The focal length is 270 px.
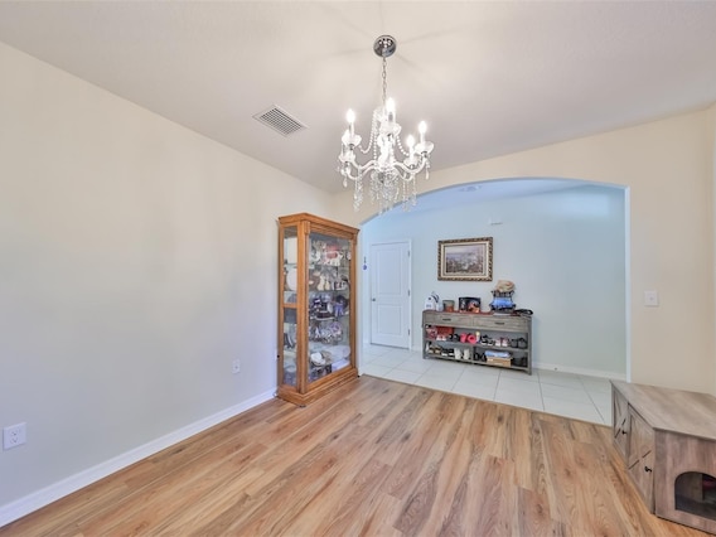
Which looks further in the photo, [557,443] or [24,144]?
[557,443]

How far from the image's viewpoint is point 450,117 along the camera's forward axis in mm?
2041

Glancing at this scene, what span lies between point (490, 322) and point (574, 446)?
195 cm

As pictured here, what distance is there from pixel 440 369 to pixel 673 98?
338 cm

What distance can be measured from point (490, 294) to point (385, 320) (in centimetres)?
192

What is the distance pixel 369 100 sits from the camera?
1.88 m

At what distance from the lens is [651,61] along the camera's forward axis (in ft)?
4.86

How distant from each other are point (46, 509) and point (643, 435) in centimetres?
339

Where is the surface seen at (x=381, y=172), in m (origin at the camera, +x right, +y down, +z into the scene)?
(0.16, -0.62, 1.73)

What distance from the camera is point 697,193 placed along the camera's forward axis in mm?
1885

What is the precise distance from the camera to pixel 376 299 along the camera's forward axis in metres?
5.19

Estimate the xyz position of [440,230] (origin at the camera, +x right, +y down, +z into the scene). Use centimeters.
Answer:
(144, -66, 457)

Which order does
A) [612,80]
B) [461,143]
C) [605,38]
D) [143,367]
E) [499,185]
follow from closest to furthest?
[605,38], [612,80], [143,367], [461,143], [499,185]

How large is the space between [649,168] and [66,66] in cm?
403

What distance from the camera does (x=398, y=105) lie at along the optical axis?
6.29 ft

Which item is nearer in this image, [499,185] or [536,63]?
[536,63]

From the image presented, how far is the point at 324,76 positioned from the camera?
1666 mm

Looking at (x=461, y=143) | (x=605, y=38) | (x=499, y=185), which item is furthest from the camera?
(x=499, y=185)

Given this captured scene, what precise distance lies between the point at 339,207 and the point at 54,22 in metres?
2.70

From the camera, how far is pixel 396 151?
2662 mm

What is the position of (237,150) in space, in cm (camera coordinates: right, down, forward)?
(-115, -113, 258)

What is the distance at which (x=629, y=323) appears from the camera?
210 cm

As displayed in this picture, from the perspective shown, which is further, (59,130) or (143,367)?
(143,367)
